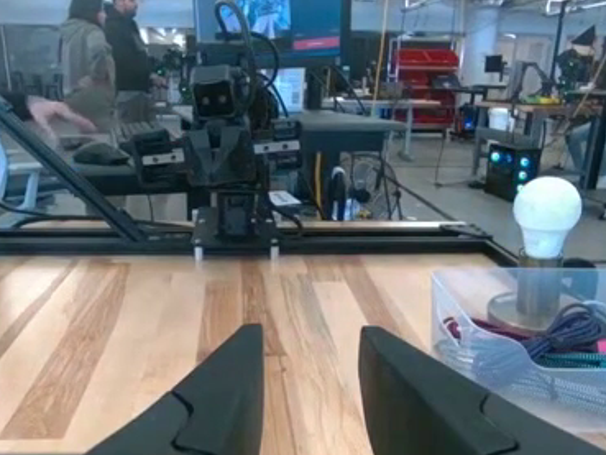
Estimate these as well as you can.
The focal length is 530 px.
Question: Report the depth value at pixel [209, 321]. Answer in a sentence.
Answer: Pixel [209, 321] has a depth from the camera of 53.8 cm.

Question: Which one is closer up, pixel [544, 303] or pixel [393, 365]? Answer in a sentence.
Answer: Of pixel [544, 303] and pixel [393, 365], the one in front from the camera's view is pixel [393, 365].

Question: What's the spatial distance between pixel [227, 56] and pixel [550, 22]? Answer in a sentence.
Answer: The distance of pixel [227, 56] from pixel [550, 22] is about 504.7 cm.

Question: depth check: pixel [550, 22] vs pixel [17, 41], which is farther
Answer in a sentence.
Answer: Depth comparison of pixel [550, 22] and pixel [17, 41]: the farther is pixel [550, 22].

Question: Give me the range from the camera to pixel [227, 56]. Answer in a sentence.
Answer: The image puts pixel [227, 56] at a depth of 59.8 cm.

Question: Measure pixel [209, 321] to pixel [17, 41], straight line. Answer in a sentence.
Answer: A string stretched from pixel [209, 321] to pixel [17, 41] would measure 423.2 cm.

